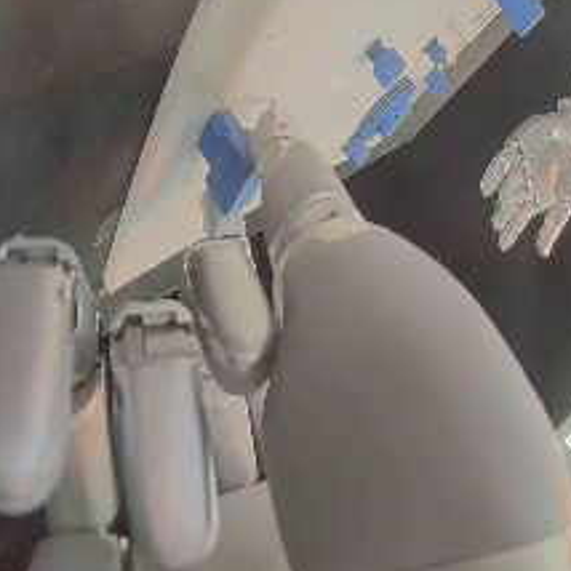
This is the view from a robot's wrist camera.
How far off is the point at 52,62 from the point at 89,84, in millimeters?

14 mm

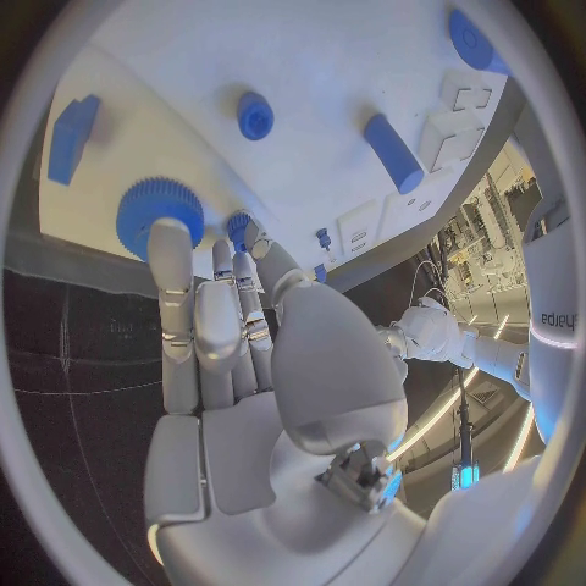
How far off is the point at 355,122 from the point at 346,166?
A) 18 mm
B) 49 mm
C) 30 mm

C

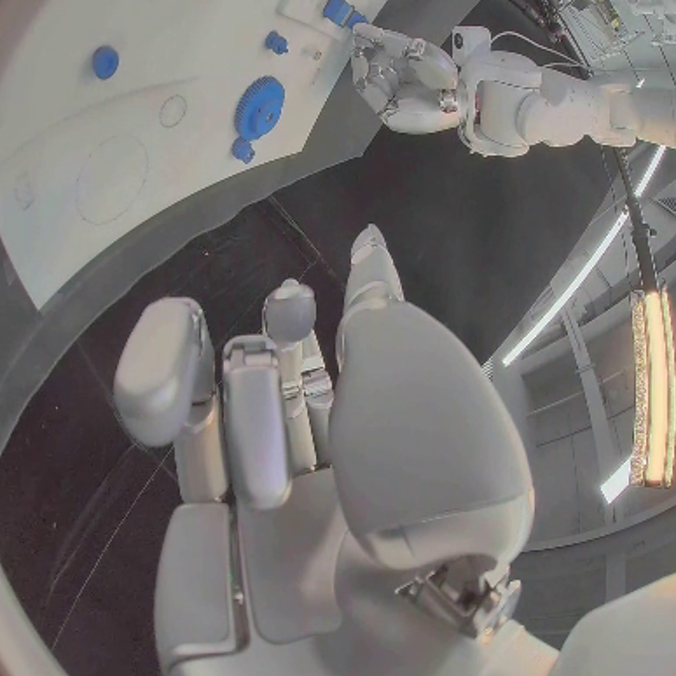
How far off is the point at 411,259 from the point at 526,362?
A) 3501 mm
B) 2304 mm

B

